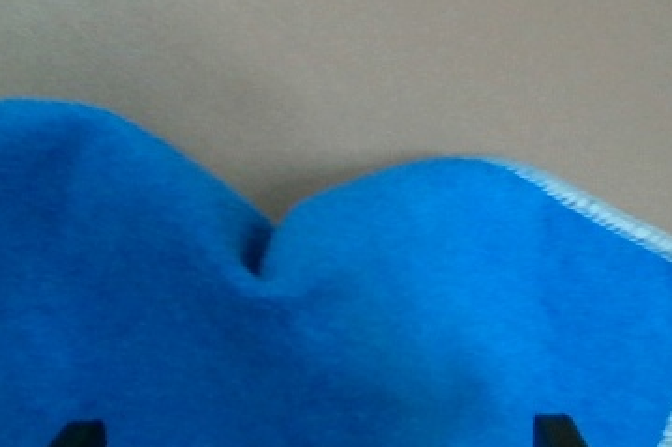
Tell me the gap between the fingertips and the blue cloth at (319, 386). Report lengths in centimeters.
1.1 centimeters
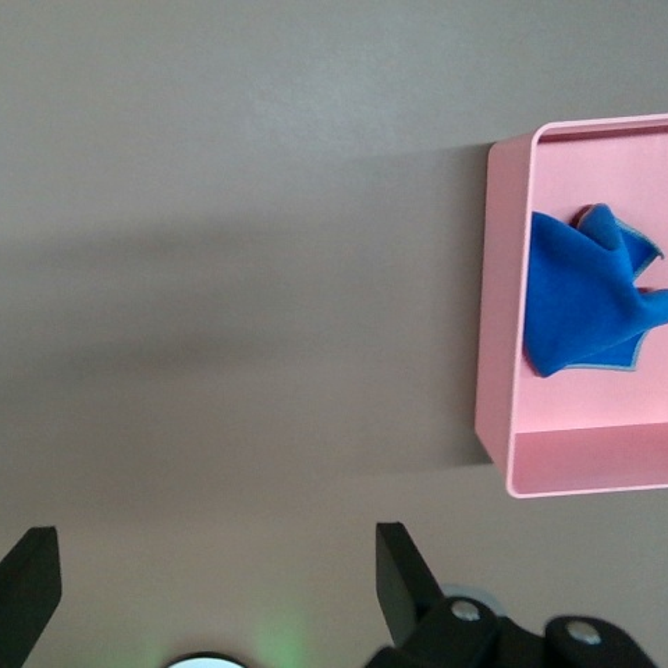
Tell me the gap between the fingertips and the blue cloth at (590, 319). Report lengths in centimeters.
44.7 centimeters
